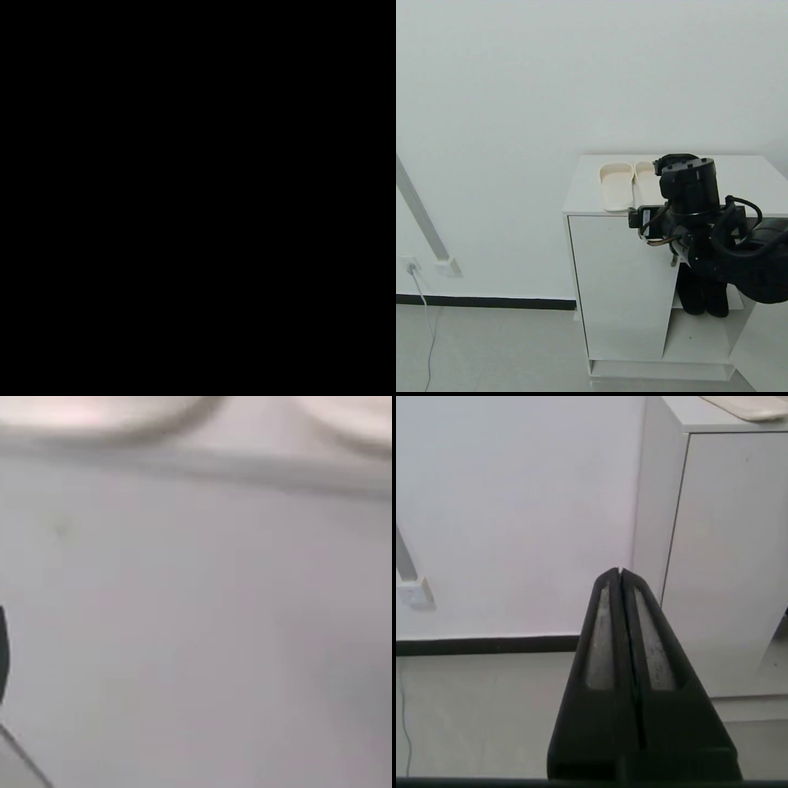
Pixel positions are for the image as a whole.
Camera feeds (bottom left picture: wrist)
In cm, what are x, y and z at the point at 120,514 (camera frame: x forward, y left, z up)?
(26.2, 2.4, 2.5)

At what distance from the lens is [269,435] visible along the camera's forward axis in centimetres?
23.8

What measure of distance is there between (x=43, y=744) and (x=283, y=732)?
16.5 cm

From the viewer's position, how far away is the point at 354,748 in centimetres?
40.2

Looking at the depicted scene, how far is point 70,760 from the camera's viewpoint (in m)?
0.51

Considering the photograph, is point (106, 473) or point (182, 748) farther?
point (182, 748)

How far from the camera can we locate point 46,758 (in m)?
0.51

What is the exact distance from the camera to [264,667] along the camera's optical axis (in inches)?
13.25

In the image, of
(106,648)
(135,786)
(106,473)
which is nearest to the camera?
(106,473)

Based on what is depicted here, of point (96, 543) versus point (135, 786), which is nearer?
point (96, 543)

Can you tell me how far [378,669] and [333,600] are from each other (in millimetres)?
55

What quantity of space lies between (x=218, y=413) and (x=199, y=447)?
14 millimetres

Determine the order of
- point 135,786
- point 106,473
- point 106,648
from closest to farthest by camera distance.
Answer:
1. point 106,473
2. point 106,648
3. point 135,786

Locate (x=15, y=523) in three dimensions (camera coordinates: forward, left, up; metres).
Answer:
(0.278, 0.062, 0.023)

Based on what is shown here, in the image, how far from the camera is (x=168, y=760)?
474 millimetres

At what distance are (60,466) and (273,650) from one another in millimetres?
121

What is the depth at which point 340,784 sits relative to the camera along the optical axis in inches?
17.95

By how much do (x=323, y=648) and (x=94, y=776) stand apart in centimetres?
27.6

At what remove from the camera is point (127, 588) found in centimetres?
30.2

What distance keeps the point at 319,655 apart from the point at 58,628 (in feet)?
0.37

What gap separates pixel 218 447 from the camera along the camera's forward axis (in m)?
0.24

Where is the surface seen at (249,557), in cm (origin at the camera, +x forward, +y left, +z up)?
(26.9, -1.8, 1.1)

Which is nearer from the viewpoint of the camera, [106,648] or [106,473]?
[106,473]
